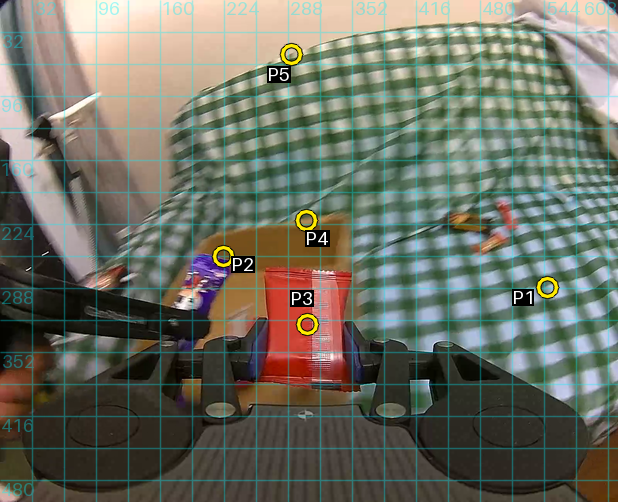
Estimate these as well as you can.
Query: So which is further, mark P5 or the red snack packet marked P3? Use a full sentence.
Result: Comparing mark P5 with the red snack packet marked P3, the object at greater depth is mark P5.
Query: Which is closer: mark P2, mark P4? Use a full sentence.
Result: Of the two, mark P2 and mark P4, the one nearest the camera is mark P4.
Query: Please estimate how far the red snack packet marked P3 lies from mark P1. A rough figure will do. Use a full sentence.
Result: The Euclidean distance from the red snack packet marked P3 to mark P1 measures 45 cm.
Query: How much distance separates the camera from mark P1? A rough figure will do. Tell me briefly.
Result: Mark P1 is at a depth of 35 cm.
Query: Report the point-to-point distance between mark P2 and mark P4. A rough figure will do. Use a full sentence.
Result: Going straight from mark P2 to mark P4 covers 20 cm.
